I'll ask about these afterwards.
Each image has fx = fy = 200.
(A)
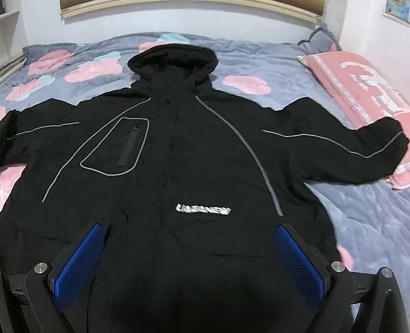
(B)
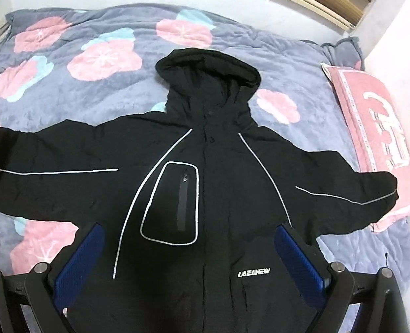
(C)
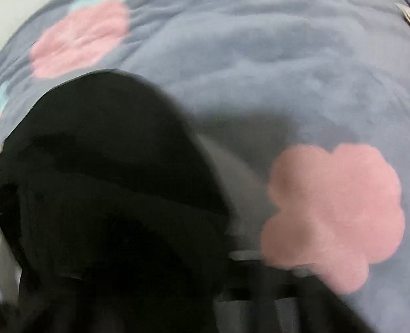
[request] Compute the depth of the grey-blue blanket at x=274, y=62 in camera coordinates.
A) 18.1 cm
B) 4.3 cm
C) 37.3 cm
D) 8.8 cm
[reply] A) 18.1 cm
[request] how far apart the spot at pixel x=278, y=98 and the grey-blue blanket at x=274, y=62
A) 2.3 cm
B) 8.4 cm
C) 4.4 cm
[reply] C) 4.4 cm
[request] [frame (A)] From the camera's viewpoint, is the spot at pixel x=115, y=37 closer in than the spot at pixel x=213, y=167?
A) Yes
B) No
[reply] B) No
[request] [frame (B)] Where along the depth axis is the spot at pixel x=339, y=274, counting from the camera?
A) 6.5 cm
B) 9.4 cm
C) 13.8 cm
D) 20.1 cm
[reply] A) 6.5 cm
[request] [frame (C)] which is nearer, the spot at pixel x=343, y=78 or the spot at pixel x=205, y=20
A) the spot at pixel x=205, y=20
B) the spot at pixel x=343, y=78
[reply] B) the spot at pixel x=343, y=78
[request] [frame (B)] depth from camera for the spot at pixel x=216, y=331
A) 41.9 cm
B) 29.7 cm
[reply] B) 29.7 cm
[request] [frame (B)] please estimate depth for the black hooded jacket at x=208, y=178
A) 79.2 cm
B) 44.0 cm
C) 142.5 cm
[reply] B) 44.0 cm
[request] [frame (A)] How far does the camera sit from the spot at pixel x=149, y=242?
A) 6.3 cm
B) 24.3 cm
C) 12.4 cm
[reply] B) 24.3 cm
